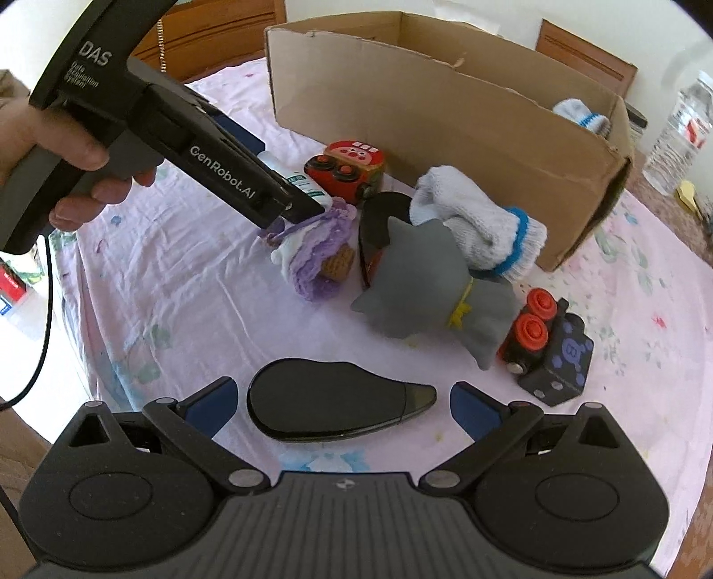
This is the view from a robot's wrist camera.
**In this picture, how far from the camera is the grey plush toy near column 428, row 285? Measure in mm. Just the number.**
143

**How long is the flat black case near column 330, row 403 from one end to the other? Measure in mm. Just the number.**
89

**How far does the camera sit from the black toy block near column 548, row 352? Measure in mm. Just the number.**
138

